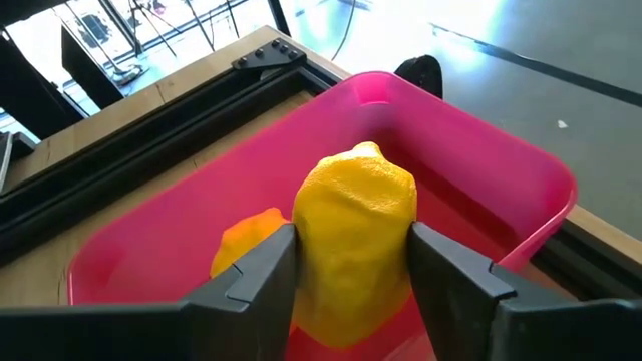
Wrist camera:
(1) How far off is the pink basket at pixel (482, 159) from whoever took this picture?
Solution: 146 mm.
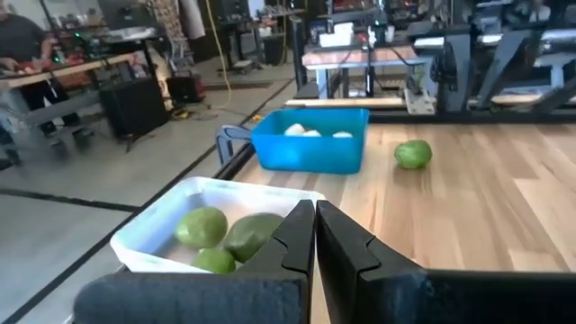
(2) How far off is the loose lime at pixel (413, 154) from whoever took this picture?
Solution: 434 mm.
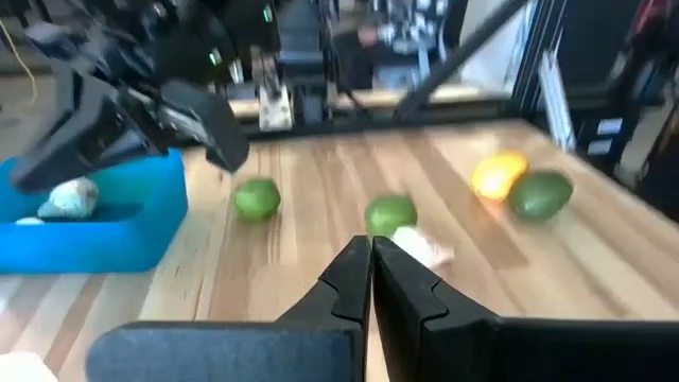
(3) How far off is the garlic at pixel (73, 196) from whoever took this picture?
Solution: 355 mm.
